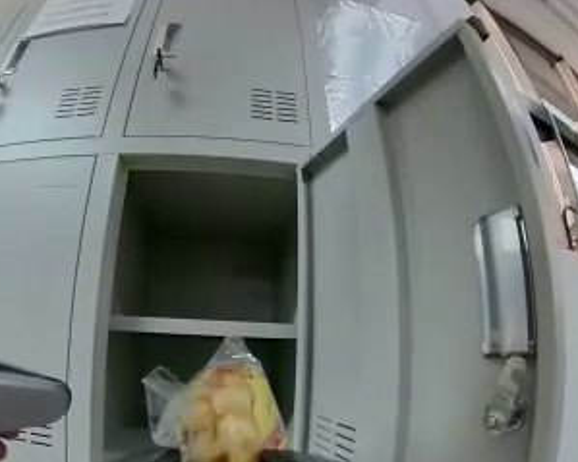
> Straight-line distance, the open locker @ (205, 310) to the spot at (455, 128)? [metres] Use a full sentence.
The 3D distance between the open locker @ (205, 310) and the spot at (455, 128) comes to 0.626 metres.
> Guess how far the spot at (445, 285) is from the lens. [metres] Use a full sentence.
The estimated depth of the spot at (445, 285) from the camera is 0.202 metres.
> Depth reading at the open locker @ (205, 310)? [metres] Use a full sentence.
The z-distance from the camera to the open locker @ (205, 310) is 0.676 metres.
> How far into the scene is the spot at (269, 225), counting from the camera? [metres] Use a full sentence.
The range from the camera to the spot at (269, 225) is 0.641 metres.
> Measure how far the spot at (269, 225) and the spot at (244, 101) are from each other. [metres] Use a full sentence.
Between the spot at (269, 225) and the spot at (244, 101), the distance is 0.280 metres.
> camera distance: the spot at (455, 128) less than the spot at (223, 377)?
no
> Depth to the spot at (244, 101), please. [metres] Use a full sentence.
From the lens, the spot at (244, 101) is about 0.427 metres away.
> Estimate how far from the lens the spot at (93, 118) is. [metres] Use a full sentence.
The distance from the camera to the spot at (93, 118) is 0.358 metres.
